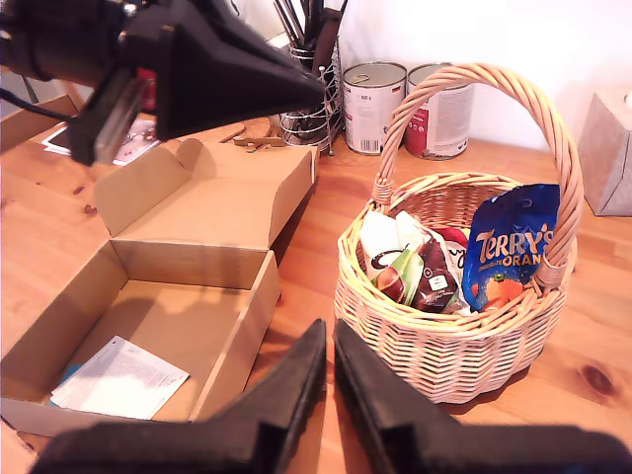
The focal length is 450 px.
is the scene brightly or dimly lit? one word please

brightly

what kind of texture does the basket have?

it has a woven wicker texture.

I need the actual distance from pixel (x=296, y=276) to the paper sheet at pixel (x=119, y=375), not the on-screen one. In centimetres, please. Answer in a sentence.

The direct distance between pixel (x=296, y=276) and the paper sheet at pixel (x=119, y=375) works out to 21.5 cm.

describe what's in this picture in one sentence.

a wicker basket of snacks and an open cardboard box with paper inside sit on a wooden table, with two cans and a wire holder of utensils behind them and dark robot parts in the foreground.

